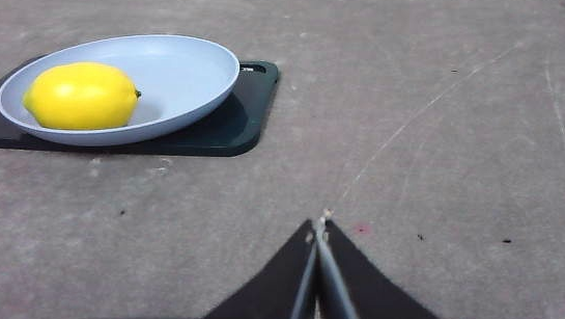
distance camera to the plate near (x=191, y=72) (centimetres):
45.9
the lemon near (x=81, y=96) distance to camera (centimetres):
33.8
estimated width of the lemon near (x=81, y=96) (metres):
0.051
